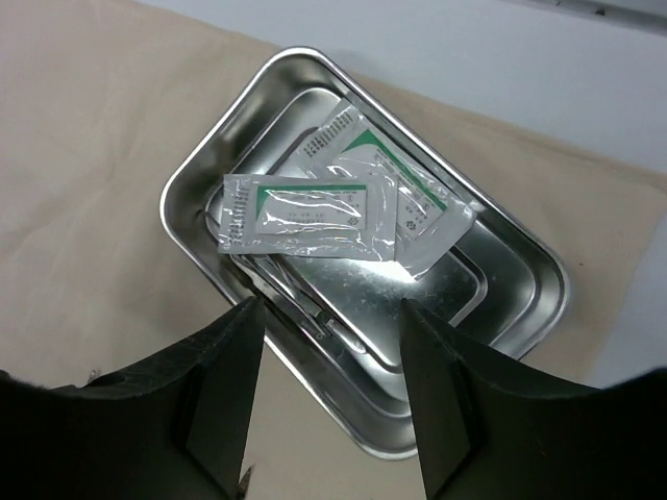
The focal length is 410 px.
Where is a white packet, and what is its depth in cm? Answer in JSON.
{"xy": [309, 218], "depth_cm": 29.2}
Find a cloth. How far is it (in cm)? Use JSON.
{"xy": [115, 88], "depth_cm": 35.1}
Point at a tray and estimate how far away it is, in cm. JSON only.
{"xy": [498, 285], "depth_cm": 26.9}
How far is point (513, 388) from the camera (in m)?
0.065
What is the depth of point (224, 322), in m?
0.116
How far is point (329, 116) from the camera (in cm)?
30.1
